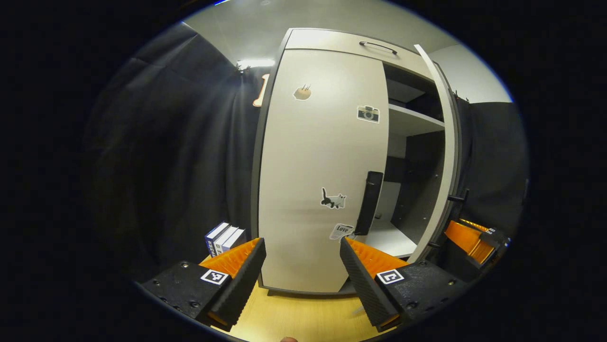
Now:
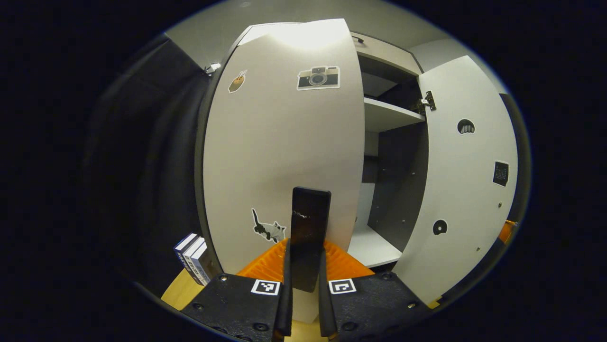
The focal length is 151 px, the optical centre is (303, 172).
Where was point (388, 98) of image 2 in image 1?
[416, 105]
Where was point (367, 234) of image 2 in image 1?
[388, 230]
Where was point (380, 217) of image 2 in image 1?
[403, 215]
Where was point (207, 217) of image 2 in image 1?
[259, 204]
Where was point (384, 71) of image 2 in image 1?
[414, 82]
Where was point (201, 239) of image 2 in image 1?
[232, 229]
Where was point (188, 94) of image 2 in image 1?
[223, 90]
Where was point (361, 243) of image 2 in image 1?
[380, 239]
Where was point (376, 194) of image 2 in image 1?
[401, 194]
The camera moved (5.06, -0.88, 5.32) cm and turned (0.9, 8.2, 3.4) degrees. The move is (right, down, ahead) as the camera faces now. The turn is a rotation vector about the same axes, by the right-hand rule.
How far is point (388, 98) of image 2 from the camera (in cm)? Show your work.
In image 1: (416, 105)
Lens distortion: too large to triangulate
Depth ~ 42.7 cm
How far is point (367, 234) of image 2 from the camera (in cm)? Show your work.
In image 1: (388, 230)
Lens distortion: too large to triangulate
Depth ~ 49.9 cm
